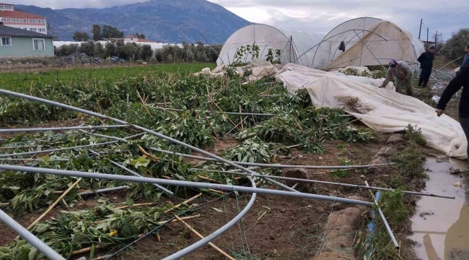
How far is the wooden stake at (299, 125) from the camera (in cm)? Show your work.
Opposite edges: (292, 114), (303, 133)
Actual size: about 41.6 cm
Size in the image = sqrt((303 - 292)^2 + (133 - 114)^2) = 22 px
Focal length: about 380 px
Distance from the camera = focal length * actual size / size in the image = 380 * 41.6 / 22 = 718.5 cm
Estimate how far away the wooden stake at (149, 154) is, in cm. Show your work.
Opposite edges: (138, 146), (157, 161)
Actual size: about 30.1 cm
Size in the image = sqrt((157 - 138)^2 + (161 - 146)^2) = 24 px
Distance from the camera = focal length * actual size / size in the image = 380 * 30.1 / 24 = 476.6 cm
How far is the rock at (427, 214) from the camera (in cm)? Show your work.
Opposite edges: (419, 214), (433, 213)
Actual size: about 17.3 cm
Size in the image = sqrt((433 - 419)^2 + (214 - 213)^2) = 14 px
Distance from the camera = focal length * actual size / size in the image = 380 * 17.3 / 14 = 469.6 cm
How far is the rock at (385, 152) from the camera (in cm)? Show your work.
Opposite edges: (374, 155), (396, 149)
Actual size: about 39.8 cm
Size in the image = sqrt((396 - 374)^2 + (155 - 149)^2) = 23 px
Distance from the camera = focal length * actual size / size in the image = 380 * 39.8 / 23 = 657.6 cm
